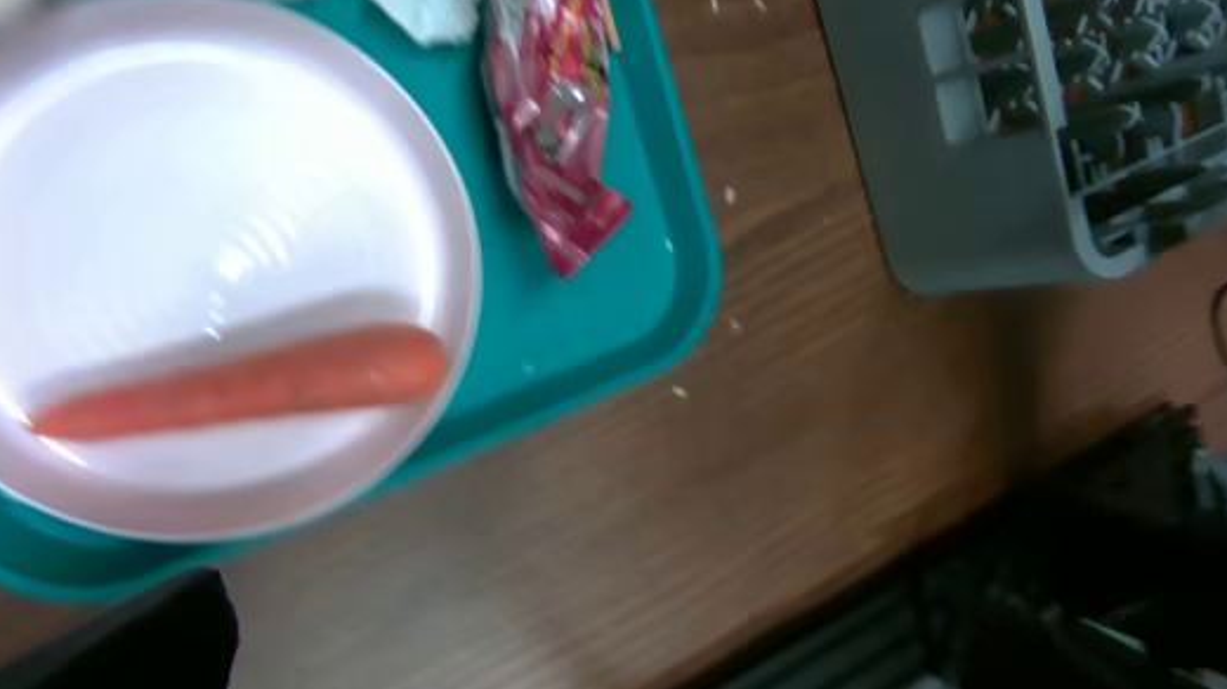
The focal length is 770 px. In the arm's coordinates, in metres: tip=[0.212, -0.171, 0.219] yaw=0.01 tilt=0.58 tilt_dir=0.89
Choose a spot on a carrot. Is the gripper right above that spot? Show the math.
Carrot: at (378, 364)
Going straight down, the gripper lands at: (377, 416)
Gap right in the image ≈ -0.002 m
Gap up in the image ≈ 0.021 m
Image right, in the arm's axes = (cos(yaw), sin(yaw)) = (cos(0.01), sin(0.01)) = (1.000, 0.010)
Image up, in the arm's axes = (-sin(yaw), cos(yaw)) = (-0.010, 1.000)
Move = gap right · image right + gap up · image up = -0.002 · (1.000, 0.010) + 0.021 · (-0.010, 1.000) = (-0.002, 0.021) m
New position = tip + move = (0.212, -0.171) + (-0.002, 0.021) = (0.210, -0.150) m
Distance to move = √((-0.002)² + 0.021²) = 0.021 m
Lined up (within 0.02 m)? 0.021 ≥ 0.02, so no
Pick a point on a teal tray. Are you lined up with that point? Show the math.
Teal tray: at (588, 333)
Going straight down, the gripper lands at: (377, 416)
Gap right in the image ≈ 0.090 m
Gap up in the image ≈ 0.032 m
Image right, in the arm's axes = (cos(yaw), sin(yaw)) = (cos(0.01), sin(0.01)) = (1.000, 0.010)
Image up, in the arm's axes = (-sin(yaw), cos(yaw)) = (-0.010, 1.000)
Move = gap right · image right + gap up · image up = 0.090 · (1.000, 0.010) + 0.032 · (-0.010, 1.000) = (0.090, 0.033) m
New position = tip + move = (0.212, -0.171) + (0.090, 0.033) = (0.302, -0.138) m
Distance to move = √(0.090² + 0.033²) = 0.096 m
Lined up (within 0.02 m)? 0.096 ≥ 0.02, so no
